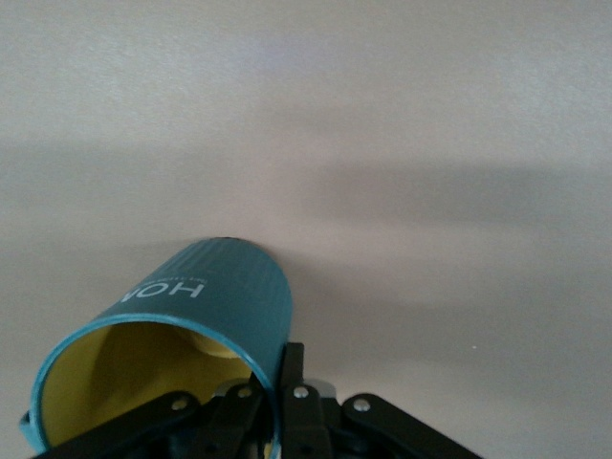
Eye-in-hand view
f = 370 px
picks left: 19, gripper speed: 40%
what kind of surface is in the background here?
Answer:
It's a plain, smooth, light greyish-beige surface.
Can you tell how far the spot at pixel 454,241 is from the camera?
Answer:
19.8 cm.
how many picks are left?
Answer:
19 picks
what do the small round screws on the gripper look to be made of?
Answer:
They look like shiny metal.
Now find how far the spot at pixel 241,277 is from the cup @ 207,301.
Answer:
3.0 cm.
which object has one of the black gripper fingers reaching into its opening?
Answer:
the blue cup
